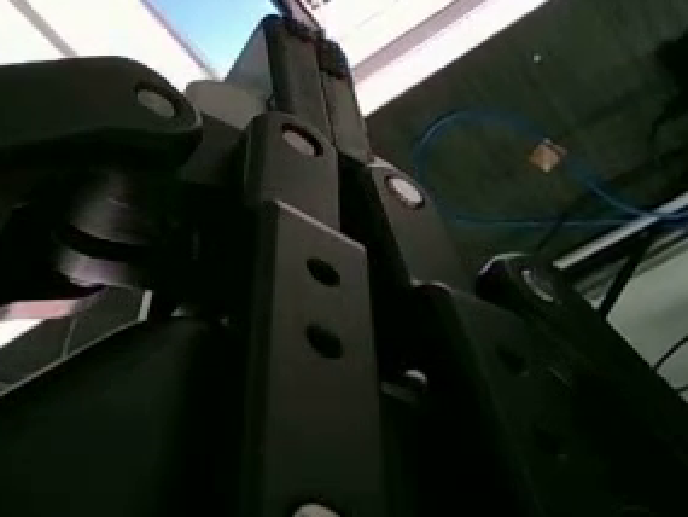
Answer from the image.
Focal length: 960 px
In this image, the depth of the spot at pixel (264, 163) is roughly 11.2 cm.
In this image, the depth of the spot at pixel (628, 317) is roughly 146.0 cm.
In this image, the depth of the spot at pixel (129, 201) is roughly 11.1 cm.
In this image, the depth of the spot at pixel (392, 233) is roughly 11.2 cm.
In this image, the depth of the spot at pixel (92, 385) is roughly 7.7 cm.
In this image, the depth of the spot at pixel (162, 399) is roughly 8.0 cm.
